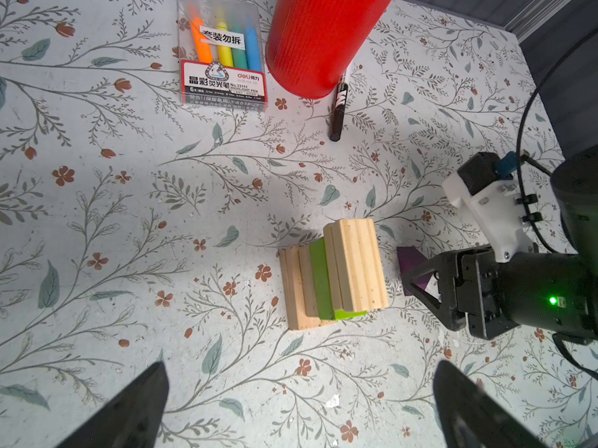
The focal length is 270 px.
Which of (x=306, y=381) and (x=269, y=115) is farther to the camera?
(x=269, y=115)

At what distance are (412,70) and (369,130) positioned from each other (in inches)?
6.52

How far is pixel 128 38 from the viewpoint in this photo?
11.66 inches

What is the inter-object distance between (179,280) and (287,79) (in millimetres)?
255

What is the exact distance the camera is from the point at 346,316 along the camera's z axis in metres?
0.205

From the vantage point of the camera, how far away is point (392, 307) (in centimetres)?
32.0

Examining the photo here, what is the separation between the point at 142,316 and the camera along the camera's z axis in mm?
234

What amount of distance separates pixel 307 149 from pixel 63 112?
24.8 cm

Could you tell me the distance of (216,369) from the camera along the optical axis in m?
0.243

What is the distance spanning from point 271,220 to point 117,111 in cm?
18.6

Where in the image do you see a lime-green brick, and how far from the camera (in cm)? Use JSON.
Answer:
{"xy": [321, 280], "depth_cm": 21.9}

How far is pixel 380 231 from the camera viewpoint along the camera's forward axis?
343 millimetres

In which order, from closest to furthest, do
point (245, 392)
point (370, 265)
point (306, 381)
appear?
point (370, 265)
point (245, 392)
point (306, 381)

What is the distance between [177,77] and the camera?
30.4 cm

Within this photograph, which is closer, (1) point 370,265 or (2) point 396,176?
(1) point 370,265

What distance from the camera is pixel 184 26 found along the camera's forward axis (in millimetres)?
321

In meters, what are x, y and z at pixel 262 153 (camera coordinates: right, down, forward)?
(-0.042, -0.077, 0.315)

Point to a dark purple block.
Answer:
(408,260)

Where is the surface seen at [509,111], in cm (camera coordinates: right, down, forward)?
(41.0, -20.6, 52.1)
